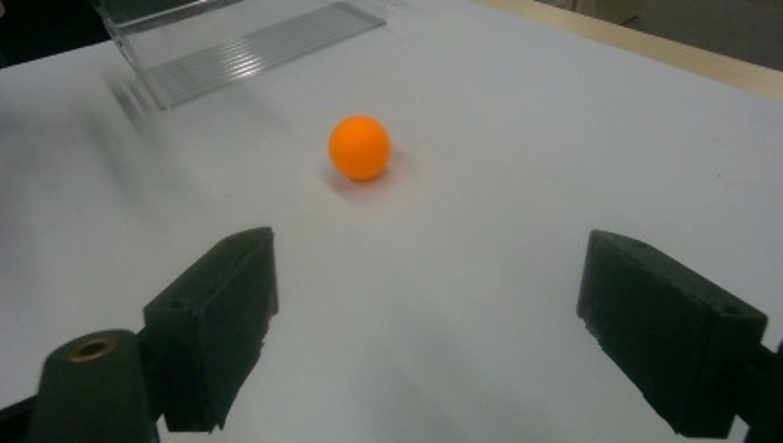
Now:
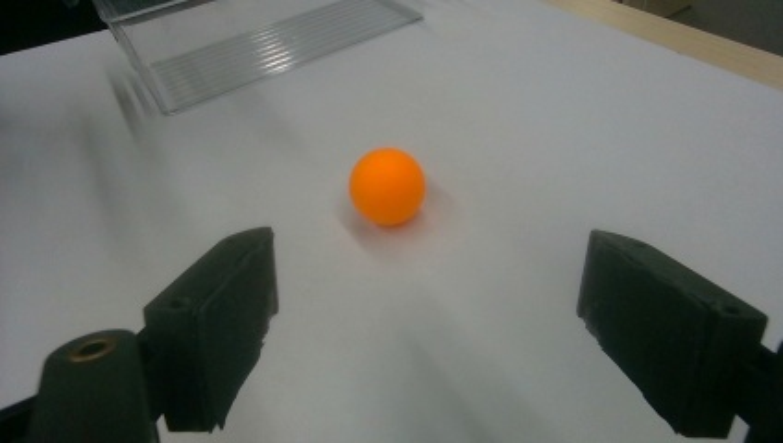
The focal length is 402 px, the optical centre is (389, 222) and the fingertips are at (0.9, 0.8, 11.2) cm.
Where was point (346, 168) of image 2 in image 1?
[326, 135]
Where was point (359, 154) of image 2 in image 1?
[336, 121]
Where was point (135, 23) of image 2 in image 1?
[137, 31]
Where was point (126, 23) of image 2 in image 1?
[130, 30]
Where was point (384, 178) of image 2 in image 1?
[357, 138]
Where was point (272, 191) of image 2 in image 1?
[263, 163]
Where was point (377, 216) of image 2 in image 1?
[351, 171]
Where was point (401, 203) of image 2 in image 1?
[371, 160]
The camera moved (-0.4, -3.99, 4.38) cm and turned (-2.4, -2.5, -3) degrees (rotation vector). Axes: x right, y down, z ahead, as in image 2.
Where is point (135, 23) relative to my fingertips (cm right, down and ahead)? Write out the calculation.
Same point in image 1: (137, 31)
Lens distortion: small
With the camera's turn undone = (137, 31) rotated by (2.4, 2.5, 3) degrees = (166, 3)
Disparity in x = 166 - 135 = 31 px
Pixels from centre = 166 - 389 = -223 px
Depth = (focal length × move right - pixels from centre × move ahead) / disparity = (402 × (-0.4) - (-223) × 4.38) / 31 = (-160.8 - (-976.74)) / 31 = 815.94 / 31 = 26.3 cm
Right of the camera ≈ -16.8 cm
Down from the camera ≈ -13.2 cm
From the fingertips = (right, down, depth) - fingertips = (-16.8, -13.2, 26.3) - (0.9, 0.8, 11.2) = (-17.7, -14.0, 15.1) cm
Between the fingers? no
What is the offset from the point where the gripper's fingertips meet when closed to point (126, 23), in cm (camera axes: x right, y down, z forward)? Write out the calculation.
Same point in image 1: (130, 30)
Lens distortion: small
With the camera's turn undone = (130, 30) rotated by (2.4, 2.5, 3) degrees = (160, 1)
Disparity in x = 160 - 126 = 34 px
Pixels from centre = 160 - 389 = -229 px
Depth = (focal length × move right - pixels from centre × move ahead) / disparity = (402 × (-0.4) - (-229) × 4.38) / 34 = (-160.8 - (-1003.02)) / 34 = 842.22 / 34 = 24.8 cm
Right of the camera ≈ -16.5 cm
Down from the camera ≈ -12.5 cm
From the fingertips = (right, down, depth) - fingertips = (-16.5, -12.5, 24.8) - (0.9, 0.8, 11.2) = (-17.4, -13.3, 13.6) cm
Between the fingers? no
